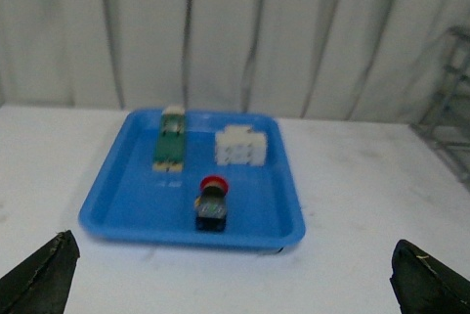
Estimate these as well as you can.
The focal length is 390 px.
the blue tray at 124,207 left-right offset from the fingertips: left 98 mm
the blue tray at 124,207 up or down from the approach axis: down
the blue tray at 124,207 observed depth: 516 mm
